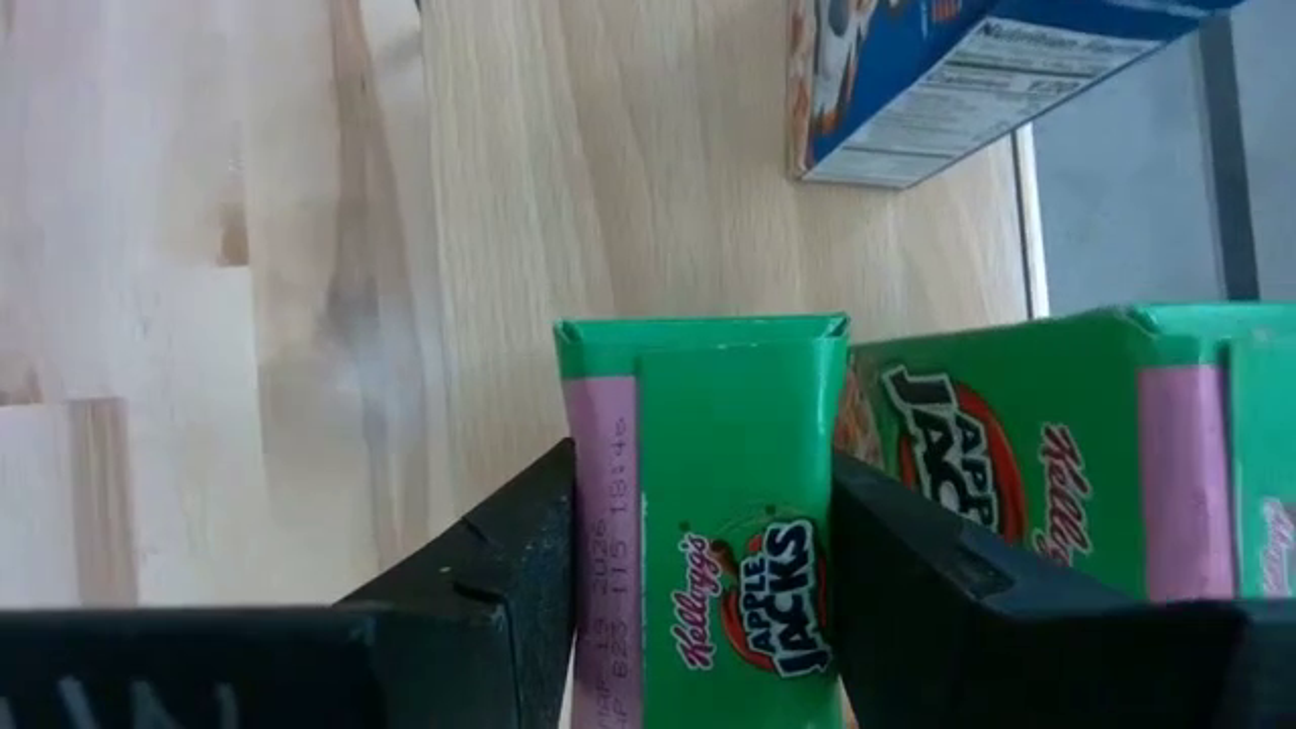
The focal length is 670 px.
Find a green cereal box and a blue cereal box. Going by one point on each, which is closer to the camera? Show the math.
Green cereal box: at (699, 395), depth ≈ 8.4 cm
Blue cereal box: at (920, 73), depth ≈ 13.9 cm
Compare the depths: 8.4 < 13.9
Answer: green cereal box
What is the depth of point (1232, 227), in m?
1.29
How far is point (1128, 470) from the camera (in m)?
0.10
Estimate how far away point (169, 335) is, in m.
0.23
